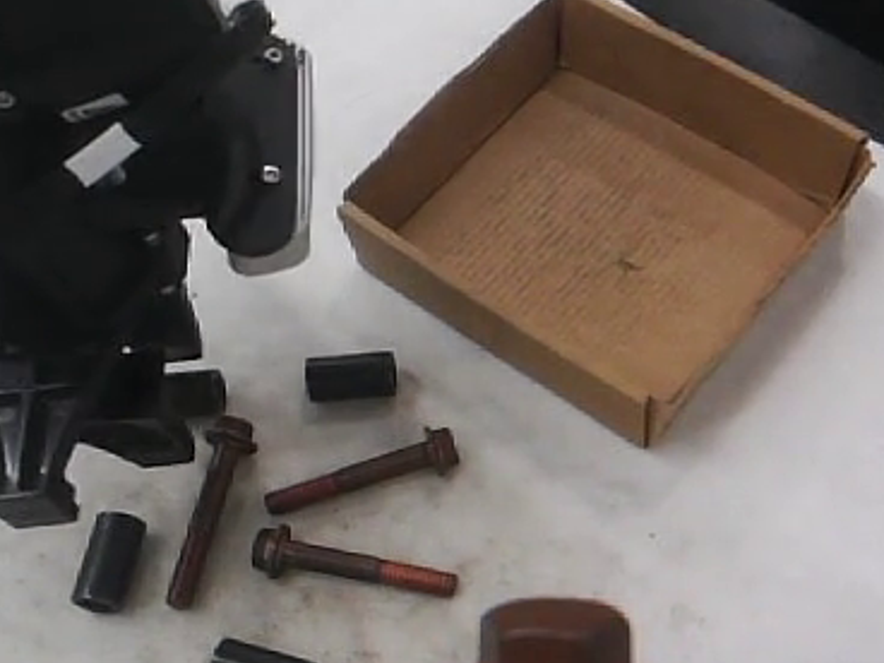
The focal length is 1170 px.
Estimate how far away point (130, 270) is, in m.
0.344
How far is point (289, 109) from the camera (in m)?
0.332
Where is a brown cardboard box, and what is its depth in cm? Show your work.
Position in the image: (604, 198)
Edges: (442, 89), (764, 299)
Span in pixels = √((764 - 442)² + (299 - 89)²) = 384 px
Actual span ≈ 16.1 cm
Depth = focal length × actual span / span in pixels = 1170 × 16.1 / 384 = 49.1 cm
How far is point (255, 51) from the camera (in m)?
0.321
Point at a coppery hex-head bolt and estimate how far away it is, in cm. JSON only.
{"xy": [277, 553], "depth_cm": 43.2}
